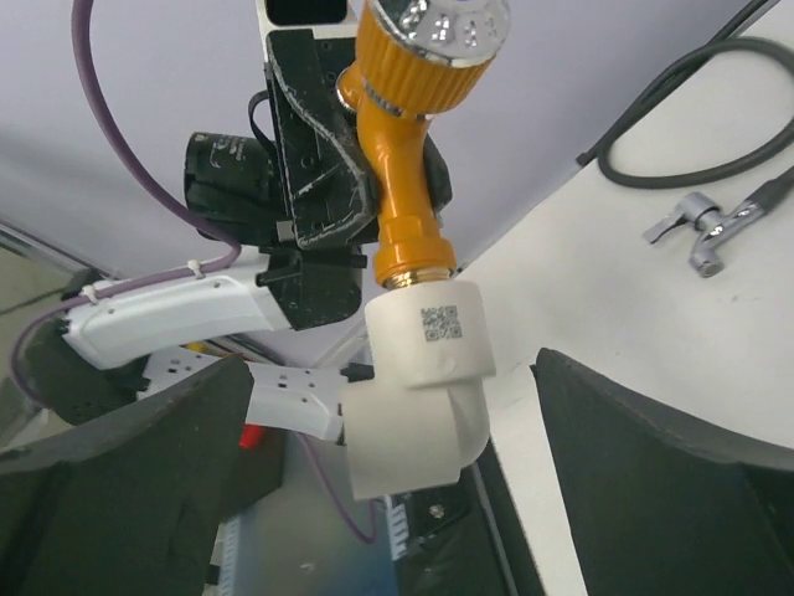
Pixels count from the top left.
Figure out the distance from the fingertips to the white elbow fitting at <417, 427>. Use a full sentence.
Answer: The Euclidean distance from the gripper fingertips to the white elbow fitting at <417, 427> is 1.0 in.
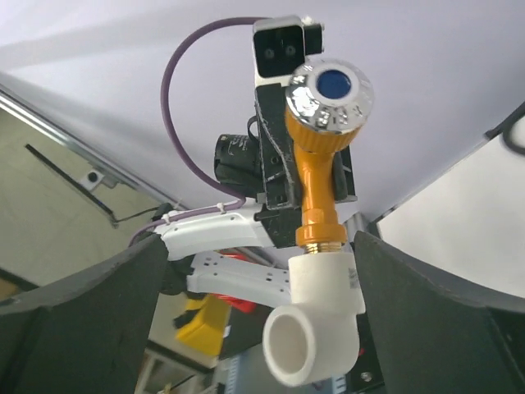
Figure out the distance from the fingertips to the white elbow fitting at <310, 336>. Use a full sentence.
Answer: The Euclidean distance from the gripper fingertips to the white elbow fitting at <310, 336> is 1.9 in.
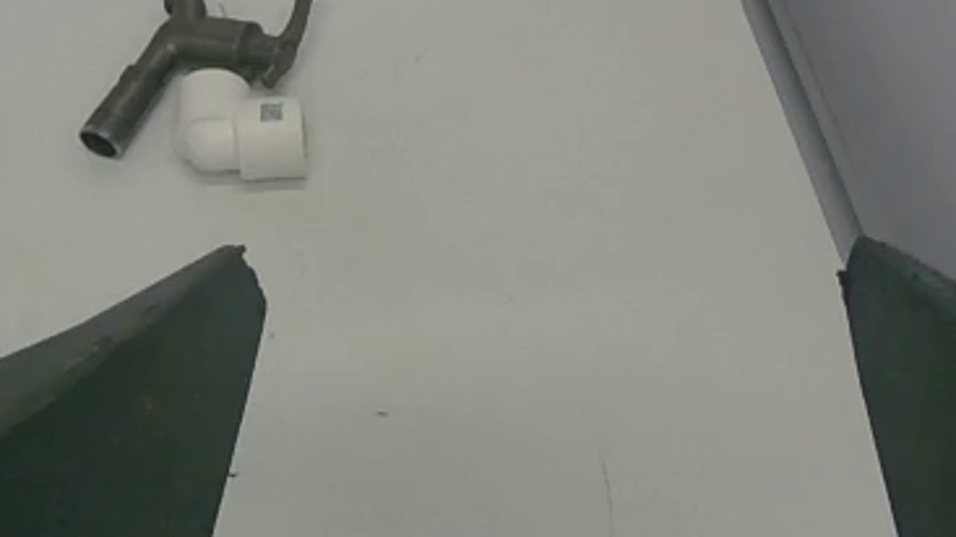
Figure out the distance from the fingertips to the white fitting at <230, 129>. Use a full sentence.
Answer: The Euclidean distance from the gripper fingertips to the white fitting at <230, 129> is 13.1 in.
